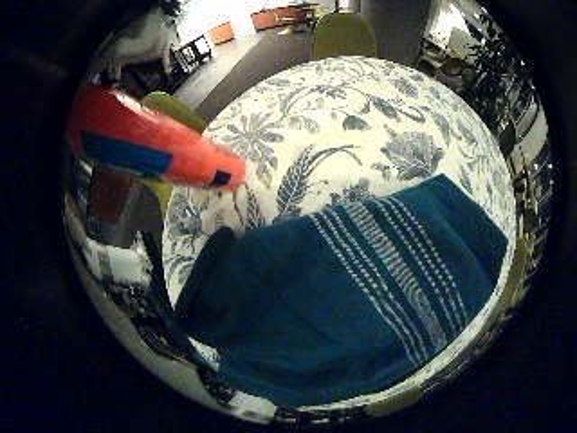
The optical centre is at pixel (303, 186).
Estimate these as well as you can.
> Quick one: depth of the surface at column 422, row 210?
Approx. 91 millimetres.
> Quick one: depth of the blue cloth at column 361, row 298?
Approx. 74 millimetres.
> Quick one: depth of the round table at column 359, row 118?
Approx. 180 millimetres.
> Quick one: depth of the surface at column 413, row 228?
Approx. 86 millimetres.
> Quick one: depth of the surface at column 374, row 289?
Approx. 77 millimetres.
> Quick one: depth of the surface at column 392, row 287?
Approx. 77 millimetres.
